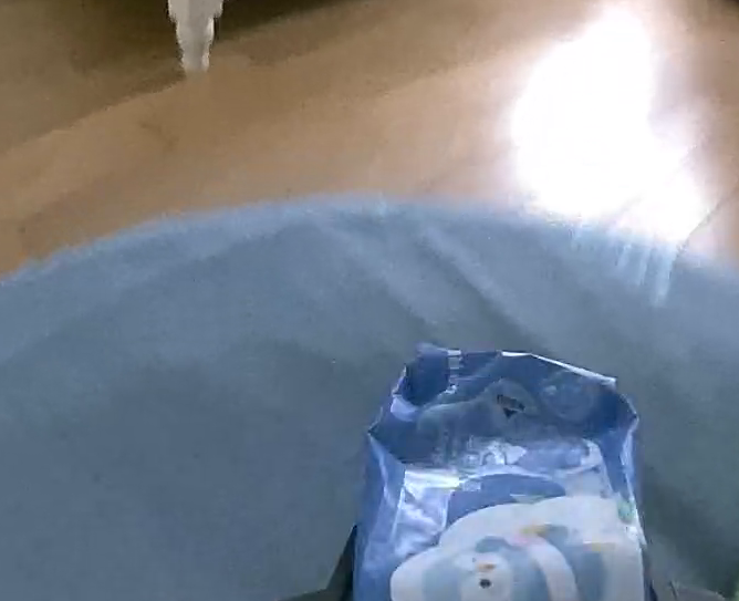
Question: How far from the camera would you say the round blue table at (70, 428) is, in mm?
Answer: 157 mm

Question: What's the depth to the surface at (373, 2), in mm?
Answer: 1632 mm

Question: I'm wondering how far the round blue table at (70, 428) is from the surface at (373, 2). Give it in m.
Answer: 1.68 m

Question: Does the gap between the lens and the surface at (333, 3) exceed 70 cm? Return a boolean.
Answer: true

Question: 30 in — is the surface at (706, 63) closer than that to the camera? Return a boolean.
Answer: false

